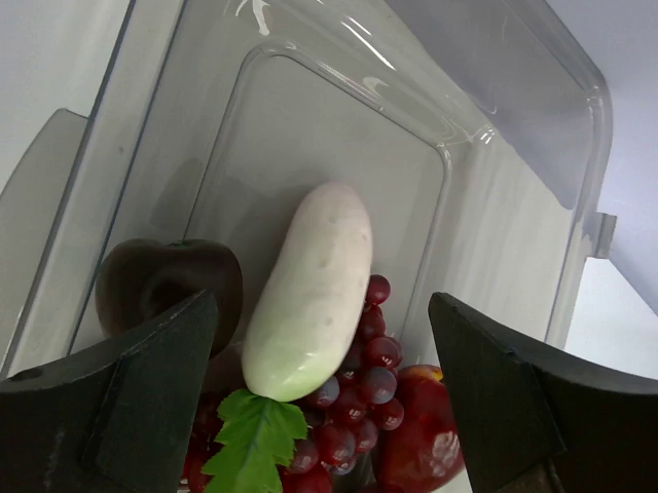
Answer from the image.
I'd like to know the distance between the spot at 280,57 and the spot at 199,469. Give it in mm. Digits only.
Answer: 231
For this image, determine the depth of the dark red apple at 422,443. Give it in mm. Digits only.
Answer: 252
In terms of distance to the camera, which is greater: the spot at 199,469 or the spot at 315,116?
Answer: spot at 315,116
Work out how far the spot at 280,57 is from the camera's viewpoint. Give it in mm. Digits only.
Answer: 242
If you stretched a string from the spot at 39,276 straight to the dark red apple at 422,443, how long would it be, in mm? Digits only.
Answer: 234
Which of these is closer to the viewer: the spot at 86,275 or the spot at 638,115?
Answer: spot at 86,275
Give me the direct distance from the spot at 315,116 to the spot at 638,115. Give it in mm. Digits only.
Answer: 238
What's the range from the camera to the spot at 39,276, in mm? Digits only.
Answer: 188
